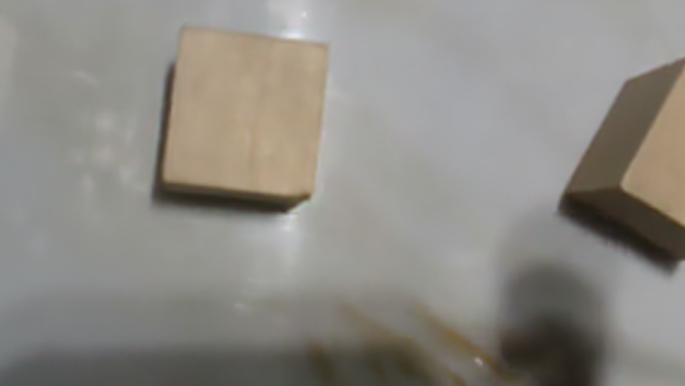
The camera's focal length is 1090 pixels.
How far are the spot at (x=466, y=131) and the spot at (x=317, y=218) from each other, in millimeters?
39 millimeters
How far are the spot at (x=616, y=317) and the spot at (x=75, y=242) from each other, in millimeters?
121 millimeters
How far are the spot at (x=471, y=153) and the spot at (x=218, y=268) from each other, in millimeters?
62 millimeters
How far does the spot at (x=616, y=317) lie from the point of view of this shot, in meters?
0.248 meters
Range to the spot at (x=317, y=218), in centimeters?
23.8 centimeters
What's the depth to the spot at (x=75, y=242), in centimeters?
23.0 centimeters
